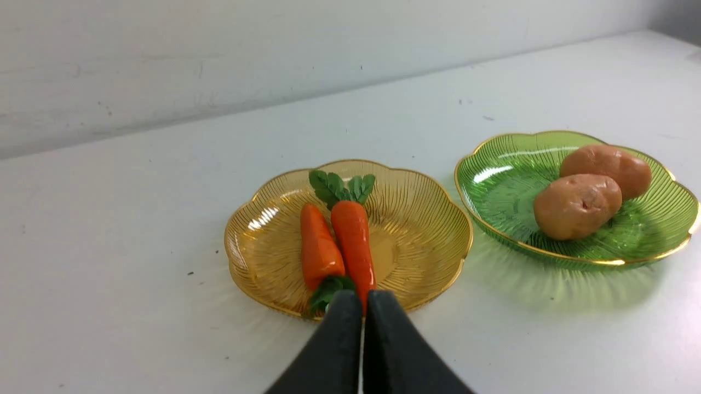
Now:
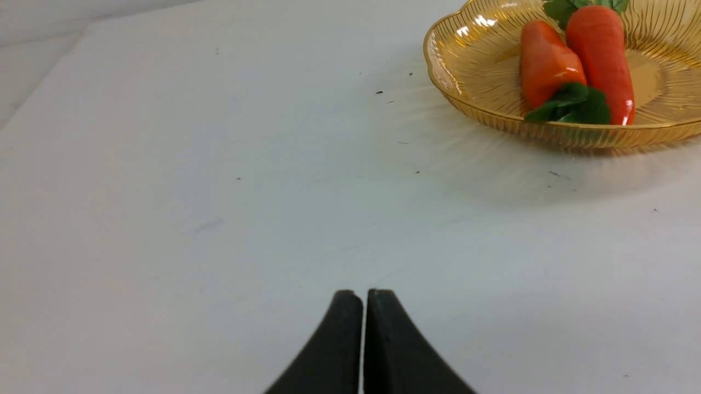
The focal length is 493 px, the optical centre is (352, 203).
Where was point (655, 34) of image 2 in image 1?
[392, 210]
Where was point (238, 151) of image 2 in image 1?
[58, 353]
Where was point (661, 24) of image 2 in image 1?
[395, 204]
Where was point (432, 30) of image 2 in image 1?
[232, 221]
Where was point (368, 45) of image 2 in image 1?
[177, 218]
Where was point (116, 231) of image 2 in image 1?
out of view
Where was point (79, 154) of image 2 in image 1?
out of view
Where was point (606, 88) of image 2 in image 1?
[356, 276]
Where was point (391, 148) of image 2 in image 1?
[203, 333]
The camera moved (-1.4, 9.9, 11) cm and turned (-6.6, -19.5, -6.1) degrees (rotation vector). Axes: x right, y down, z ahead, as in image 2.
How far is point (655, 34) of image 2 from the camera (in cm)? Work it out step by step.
Same point in image 1: (392, 210)
Lens distortion: small
Without the rotation = (392, 210) rotated by (6.6, 19.5, 6.1) degrees = (576, 165)
Shift in y = 165 - 34 = 131 px
Pixels from centre = 165 - 203 = -38 px
Depth = (focal length * move down - pixels from centre * move ahead) / shift = (493 * 9.9 - (-38) * 11) / 131 = (4880.7 - (-418)) / 131 = 5298.7 / 131 = 40.4 cm
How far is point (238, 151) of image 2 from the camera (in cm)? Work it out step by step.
Same point in image 1: (58, 353)
Lens distortion: small
Without the rotation = (58, 353) rotated by (6.6, 19.5, 6.1) degrees = (248, 259)
Shift in y = 259 - 151 = 108 px
Pixels from centre = 259 - 203 = 56 px
Depth = (focal length * move down - pixels from centre * move ahead) / shift = (493 * 9.9 - 56 * 11) / 108 = (4880.7 - 616) / 108 = 4264.7 / 108 = 39.5 cm
